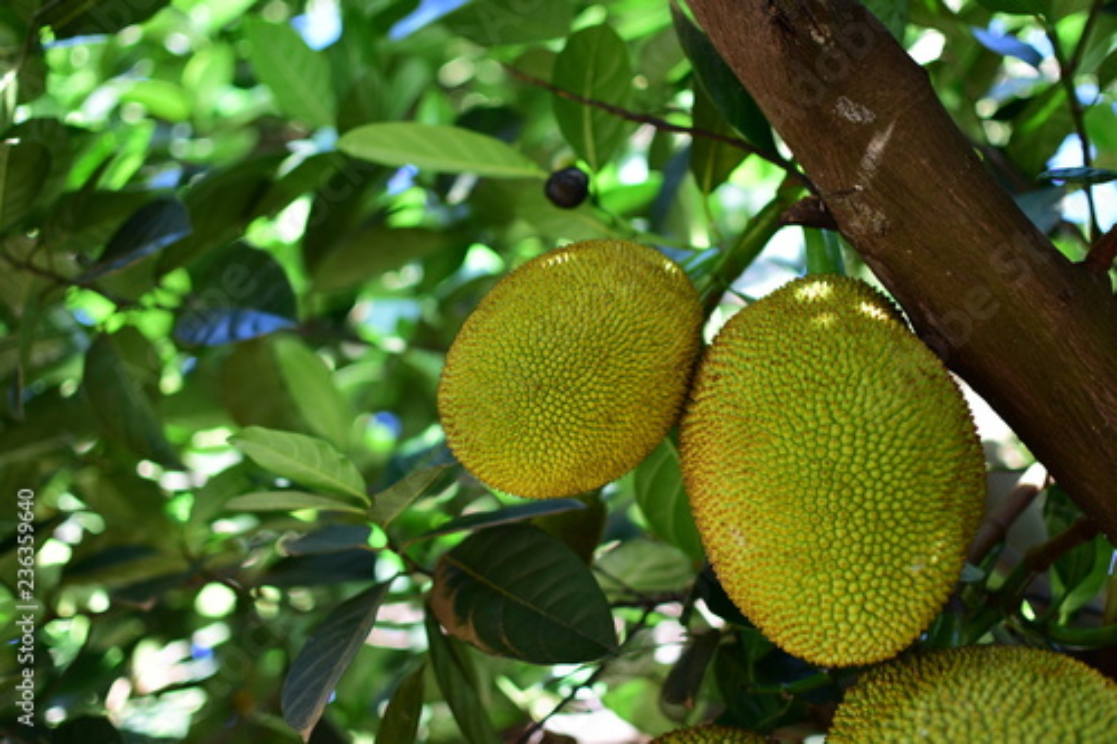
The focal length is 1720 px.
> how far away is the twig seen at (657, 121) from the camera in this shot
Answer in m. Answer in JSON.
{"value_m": 1.33}
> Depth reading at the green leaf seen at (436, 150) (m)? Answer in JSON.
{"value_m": 1.46}
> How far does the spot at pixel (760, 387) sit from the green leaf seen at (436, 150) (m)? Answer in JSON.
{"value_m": 0.45}
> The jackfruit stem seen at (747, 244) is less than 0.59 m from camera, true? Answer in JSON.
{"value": false}
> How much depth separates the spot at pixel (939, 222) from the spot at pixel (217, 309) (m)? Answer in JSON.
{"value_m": 0.52}
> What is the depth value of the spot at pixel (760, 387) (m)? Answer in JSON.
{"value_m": 1.13}
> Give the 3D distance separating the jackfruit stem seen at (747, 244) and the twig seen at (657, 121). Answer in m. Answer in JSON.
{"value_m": 0.12}
